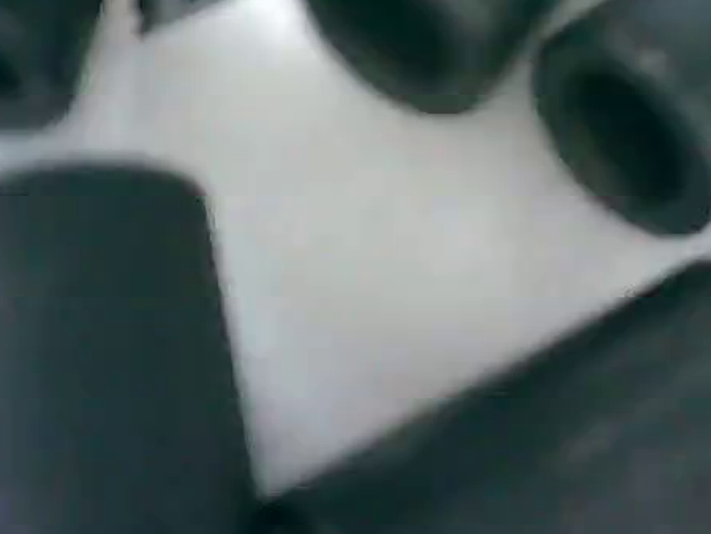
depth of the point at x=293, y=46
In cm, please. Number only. 13.7
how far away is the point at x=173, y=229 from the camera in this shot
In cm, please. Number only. 14.1
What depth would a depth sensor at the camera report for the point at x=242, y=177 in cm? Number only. 14.6
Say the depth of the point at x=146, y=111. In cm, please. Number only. 14.1
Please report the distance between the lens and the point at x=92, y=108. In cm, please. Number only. 14.1
